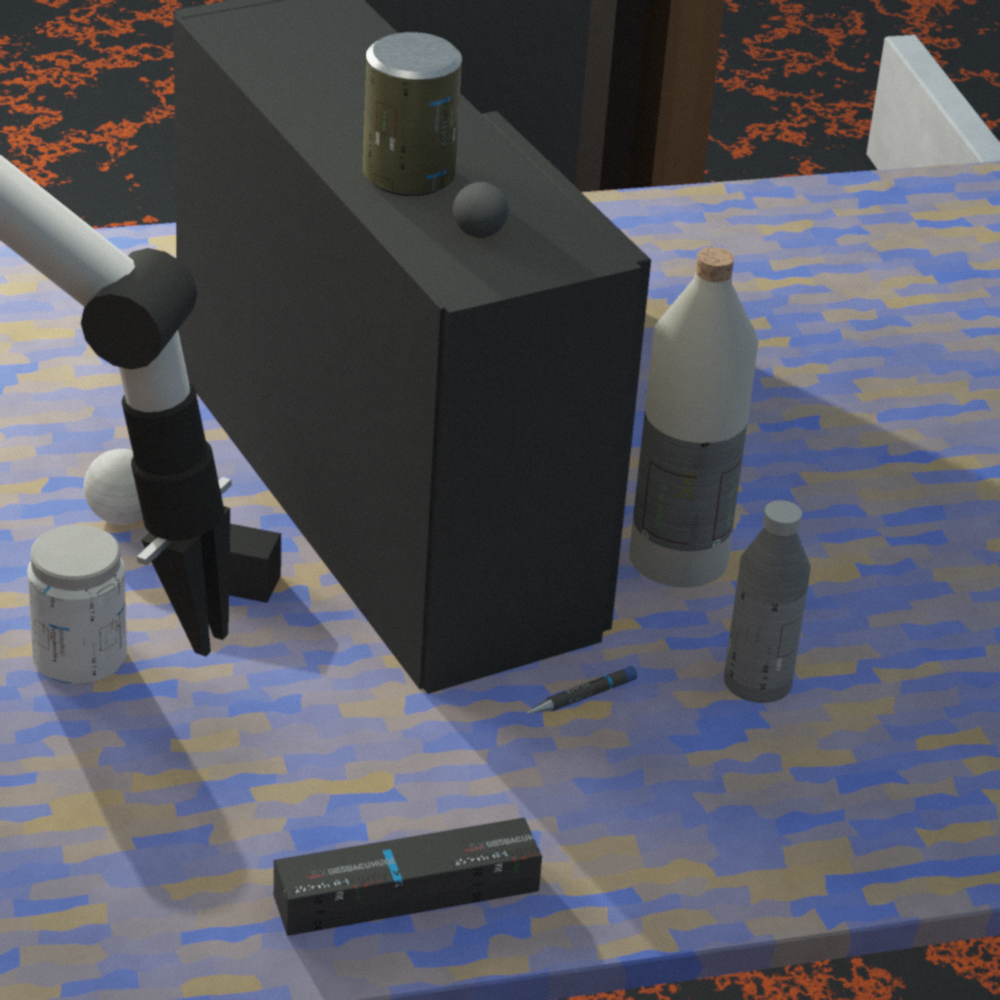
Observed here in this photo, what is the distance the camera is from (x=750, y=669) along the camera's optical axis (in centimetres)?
225.7

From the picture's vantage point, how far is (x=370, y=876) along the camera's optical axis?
2.031 metres

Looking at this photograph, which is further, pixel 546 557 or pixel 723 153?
pixel 723 153

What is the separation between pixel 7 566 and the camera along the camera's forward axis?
2362mm

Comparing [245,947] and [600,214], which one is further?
[600,214]

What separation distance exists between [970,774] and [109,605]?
27.87 inches

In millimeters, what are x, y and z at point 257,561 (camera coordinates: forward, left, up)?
(2318, 205, -52)

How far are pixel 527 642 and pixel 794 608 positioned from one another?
226mm

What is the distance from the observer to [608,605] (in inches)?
91.28

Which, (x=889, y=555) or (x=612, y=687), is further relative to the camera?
(x=889, y=555)

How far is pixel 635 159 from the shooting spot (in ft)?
12.353

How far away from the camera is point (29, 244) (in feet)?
6.015

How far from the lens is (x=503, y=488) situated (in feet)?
7.113

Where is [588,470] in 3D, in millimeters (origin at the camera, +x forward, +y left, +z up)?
(2203, -71, 24)

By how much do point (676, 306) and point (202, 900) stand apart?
628 mm

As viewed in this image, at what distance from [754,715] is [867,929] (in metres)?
0.249

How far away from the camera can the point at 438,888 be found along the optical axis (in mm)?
2046
